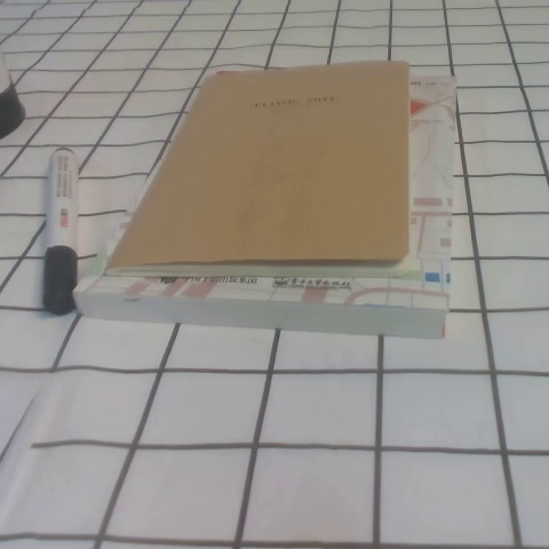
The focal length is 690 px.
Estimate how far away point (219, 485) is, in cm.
26.1
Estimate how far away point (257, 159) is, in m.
0.387
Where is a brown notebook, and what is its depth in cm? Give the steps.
Pixel: (283, 172)
Edge pixels: (160, 168), (407, 168)
Span in the image = 407 - 160 = 247 px
Actual span ≈ 13.9 cm
Distance from the camera = focal length * actual span / span in the image = 690 * 13.9 / 247 = 38.8 cm
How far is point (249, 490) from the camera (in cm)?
25.8
